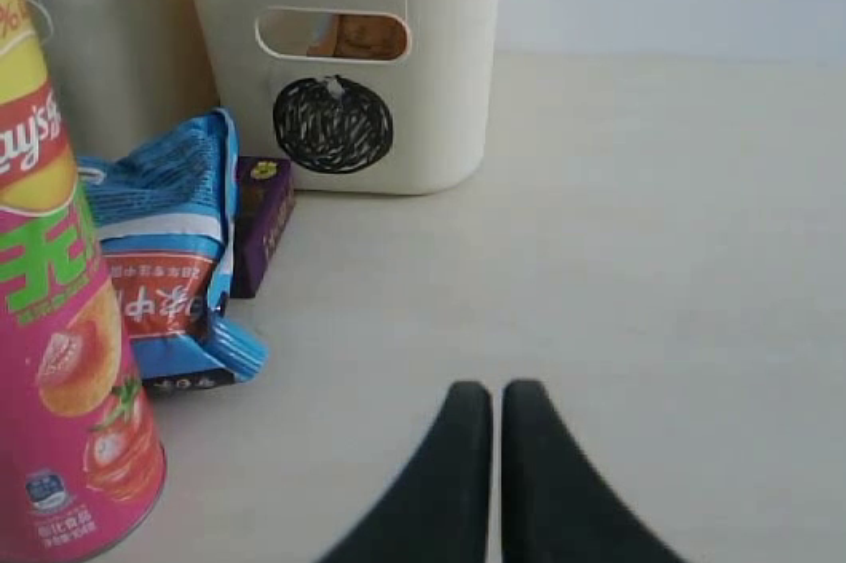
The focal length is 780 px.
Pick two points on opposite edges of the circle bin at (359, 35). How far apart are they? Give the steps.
Actual span: about 15.3 cm
Endpoints: (206, 35), (494, 35)
Span in the image = 494 - 206 = 288 px
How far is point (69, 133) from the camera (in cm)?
44.8
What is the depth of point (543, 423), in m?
0.101
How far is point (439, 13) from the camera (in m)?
0.402
